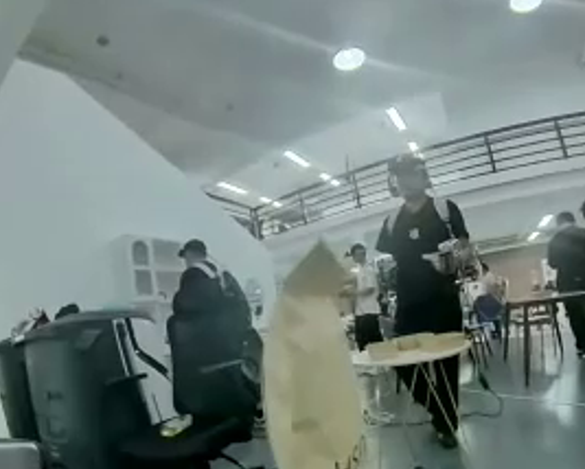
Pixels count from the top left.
Q1. Does point (235, 380) lie beyond 1 meter of the camera?
A1. yes

Q2. What's the depth to point (432, 33)?
A2. 5.06 meters

Q3. Measure point (285, 40) to point (264, 40), straight line.
A3. 0.35 meters

Q4. does the camera sit more than 2 meters from point (204, 424)
A4. no

Q5. whether point (182, 178) is farther from the viewer than point (285, 40)
A5. no

Q6. What's the 3D distance point (235, 380) to point (79, 108)?
A6. 3.25 meters

Q7. closer to camera: point (79, 108) or point (264, 40)?
A7. point (79, 108)

